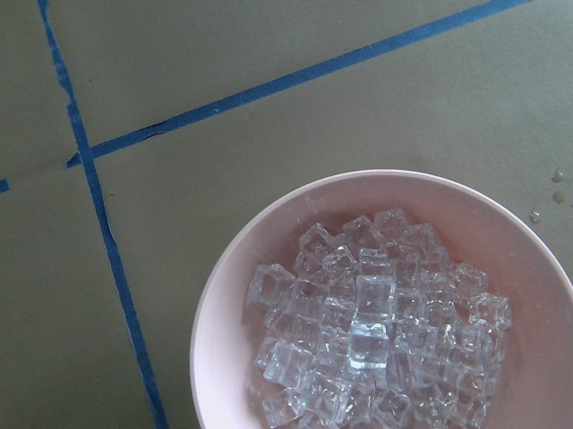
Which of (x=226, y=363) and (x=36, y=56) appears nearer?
(x=226, y=363)

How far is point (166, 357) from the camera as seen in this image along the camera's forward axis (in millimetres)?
326

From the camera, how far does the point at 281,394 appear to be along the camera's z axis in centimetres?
27.2

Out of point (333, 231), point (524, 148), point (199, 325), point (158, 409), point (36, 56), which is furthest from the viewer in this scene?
point (36, 56)

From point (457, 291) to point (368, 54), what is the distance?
0.19 metres

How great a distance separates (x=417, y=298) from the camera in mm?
259

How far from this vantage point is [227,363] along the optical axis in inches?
10.03

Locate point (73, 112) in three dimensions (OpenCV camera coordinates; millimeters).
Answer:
(-177, -84, 342)

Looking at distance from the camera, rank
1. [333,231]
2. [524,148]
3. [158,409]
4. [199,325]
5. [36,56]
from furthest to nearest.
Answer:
[36,56] > [158,409] > [524,148] > [333,231] > [199,325]

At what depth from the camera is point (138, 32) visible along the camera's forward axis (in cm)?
33.9

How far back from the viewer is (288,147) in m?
0.32

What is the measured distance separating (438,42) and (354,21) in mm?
66

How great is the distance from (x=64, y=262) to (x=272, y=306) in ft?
0.61

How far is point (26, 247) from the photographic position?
0.34m

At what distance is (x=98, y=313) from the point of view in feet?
1.09

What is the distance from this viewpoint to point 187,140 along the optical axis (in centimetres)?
33.1

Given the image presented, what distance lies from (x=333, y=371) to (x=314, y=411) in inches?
1.15

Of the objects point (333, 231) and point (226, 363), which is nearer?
point (226, 363)

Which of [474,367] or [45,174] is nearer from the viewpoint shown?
[474,367]

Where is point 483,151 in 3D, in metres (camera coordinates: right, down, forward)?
(0.145, -0.046, 0.307)

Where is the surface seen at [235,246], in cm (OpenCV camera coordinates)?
(-2.8, 1.8, 22.2)

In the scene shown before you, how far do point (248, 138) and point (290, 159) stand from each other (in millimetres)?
38

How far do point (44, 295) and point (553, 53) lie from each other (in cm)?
43.9
